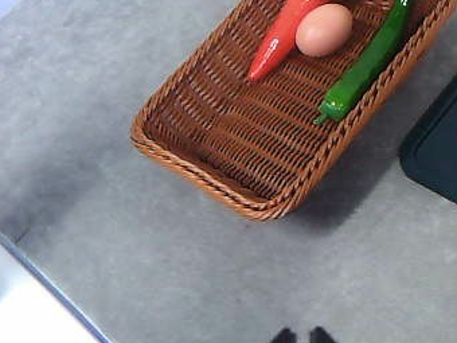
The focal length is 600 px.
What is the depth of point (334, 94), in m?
0.507
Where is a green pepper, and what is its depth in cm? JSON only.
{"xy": [370, 62], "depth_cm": 52.2}
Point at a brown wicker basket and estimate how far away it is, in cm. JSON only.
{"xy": [250, 129], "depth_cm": 56.2}
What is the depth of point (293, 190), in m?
0.455
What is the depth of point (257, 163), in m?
0.540
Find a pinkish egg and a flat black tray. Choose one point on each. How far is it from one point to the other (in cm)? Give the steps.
Pinkish egg: at (325, 30), depth ≈ 55.0 cm
Flat black tray: at (430, 143), depth ≈ 50.4 cm
Offset across the image ≈ 13.7 cm
Depth offset = 55.0 − 50.4 = 4.6 cm
Distance = √(offset across the image² + depth offset²) = √(13.7² + 4.6²) = 14.5 cm
